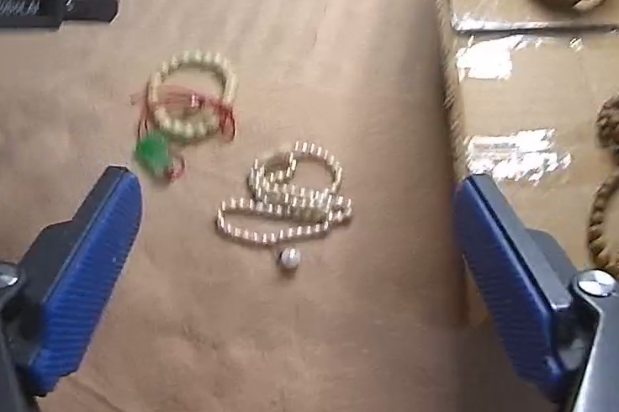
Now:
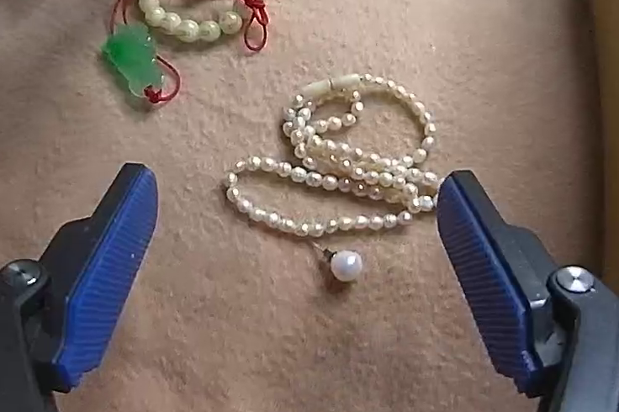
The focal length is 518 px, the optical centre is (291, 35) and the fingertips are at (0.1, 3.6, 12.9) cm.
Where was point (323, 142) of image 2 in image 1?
[273, 187]
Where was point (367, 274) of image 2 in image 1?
[305, 262]
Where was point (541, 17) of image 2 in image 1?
[421, 91]
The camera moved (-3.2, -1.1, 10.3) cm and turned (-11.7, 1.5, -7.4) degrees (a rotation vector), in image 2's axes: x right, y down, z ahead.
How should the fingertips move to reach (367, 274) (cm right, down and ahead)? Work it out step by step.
Same point in image 1: (305, 262)
Lens distortion: significant, but it mostly cancels in the depth
Without the rotation = (305, 262) rotated by (11.7, -1.5, 7.4) degrees = (270, 144)
Disparity in y = 144 − 274 = -130 px
Pixels from centre = 144 − 35 = 109 px
Depth = (focal length × move down − pixels from centre × move ahead) ÷ disparity = (518 × (-1.1) − 109 × 10.3) ÷ (-130) = (-569.8 − 1122.7) ÷ (-130) = -1692.5 ÷ (-130) = 13.0 cm
Right of the camera ≈ 2.1 cm
Down from the camera ≈ 6.5 cm
From the fingertips = (right, down, depth) − fingertips = (2.1, 6.5, 13.0) − (0.1, 3.6, 12.9) = (2.0, 2.9, 0.1) cm
Between the fingers? no
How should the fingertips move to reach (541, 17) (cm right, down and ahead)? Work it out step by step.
Same point in image 1: (421, 91)
Lens distortion: too large to triangulate
Depth ≈ 17.7 cm
Right of the camera ≈ 9.3 cm
Down from the camera ≈ -0.7 cm
From the fingertips = (right, down, depth) − fingertips = (9.3, -0.7, 17.7) − (0.1, 3.6, 12.9) = (9.2, -4.3, 4.8) cm
Between the fingers? no
